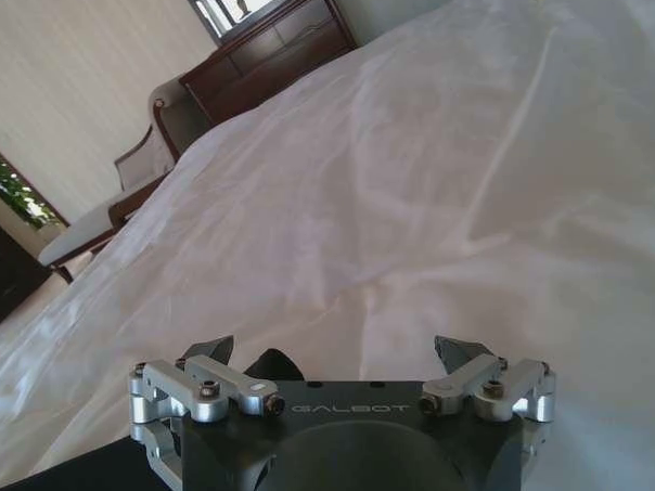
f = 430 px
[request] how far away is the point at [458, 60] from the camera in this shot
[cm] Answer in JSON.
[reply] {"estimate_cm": 59.7}
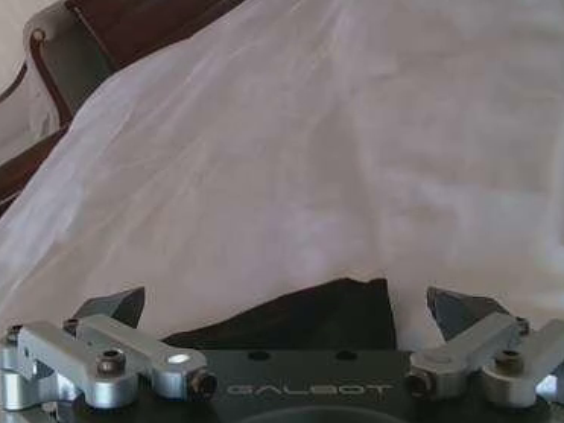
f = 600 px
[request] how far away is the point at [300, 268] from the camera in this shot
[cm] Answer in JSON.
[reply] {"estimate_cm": 41.5}
